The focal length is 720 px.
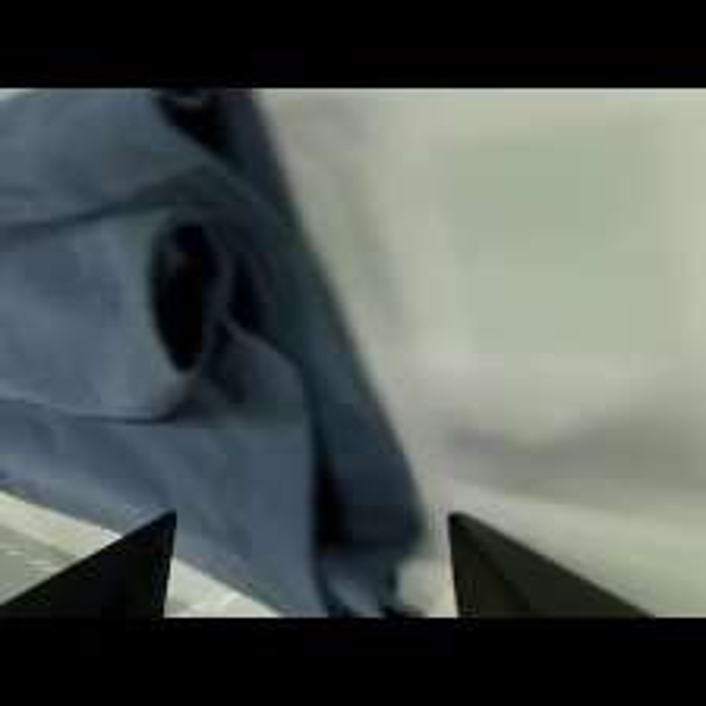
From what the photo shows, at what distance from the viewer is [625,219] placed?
0.125m

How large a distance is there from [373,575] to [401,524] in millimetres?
27

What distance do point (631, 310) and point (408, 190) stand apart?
0.049 meters

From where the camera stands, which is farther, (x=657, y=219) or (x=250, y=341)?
(x=250, y=341)

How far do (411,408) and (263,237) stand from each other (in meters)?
0.055

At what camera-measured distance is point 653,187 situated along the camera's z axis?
120 mm

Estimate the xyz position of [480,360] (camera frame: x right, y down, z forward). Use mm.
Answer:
(38, -7, 159)

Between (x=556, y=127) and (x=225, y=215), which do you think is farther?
(x=225, y=215)

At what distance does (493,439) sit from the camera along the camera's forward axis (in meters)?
0.168

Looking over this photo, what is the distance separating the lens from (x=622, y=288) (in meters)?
0.132

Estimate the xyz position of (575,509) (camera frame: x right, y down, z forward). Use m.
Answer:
(0.061, 0.027, 0.164)

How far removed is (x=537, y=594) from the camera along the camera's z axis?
0.144m

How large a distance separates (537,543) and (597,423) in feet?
0.136

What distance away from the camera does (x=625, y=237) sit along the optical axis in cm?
12.7

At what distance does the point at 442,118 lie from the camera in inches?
5.33

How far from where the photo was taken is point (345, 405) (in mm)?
193

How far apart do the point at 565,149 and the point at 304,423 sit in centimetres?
10.1

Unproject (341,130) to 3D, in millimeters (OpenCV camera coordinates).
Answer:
(7, -54, 150)

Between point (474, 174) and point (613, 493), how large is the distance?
7.4 cm

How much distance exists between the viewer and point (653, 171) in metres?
0.119
